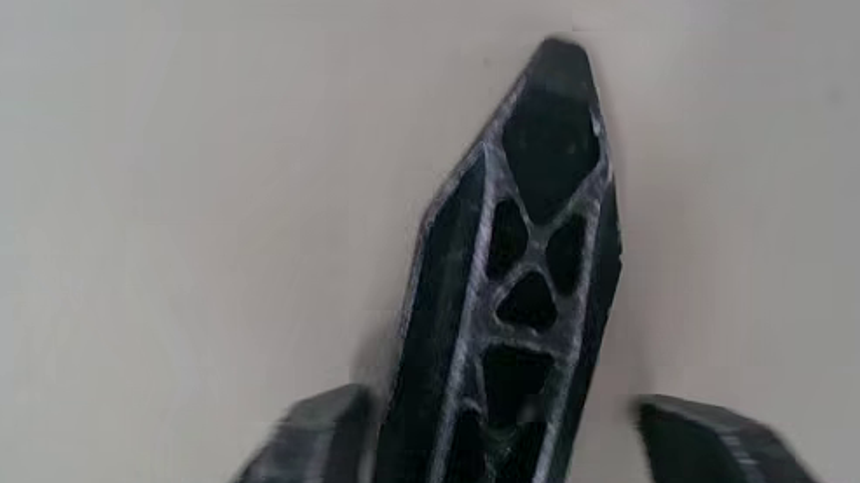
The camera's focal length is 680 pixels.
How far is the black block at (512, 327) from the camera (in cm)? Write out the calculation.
Real span ≈ 2.5 cm
Edges: (406, 305), (598, 346)
Span in pixels = sqrt((598 - 406)^2 + (346 - 305)^2) = 196 px
Depth = focal length * real span / span in pixels = 680 * 2.5 / 196 = 8.7 cm
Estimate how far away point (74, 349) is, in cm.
9.8
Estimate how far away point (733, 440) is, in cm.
7.7
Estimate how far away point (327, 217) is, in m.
0.096
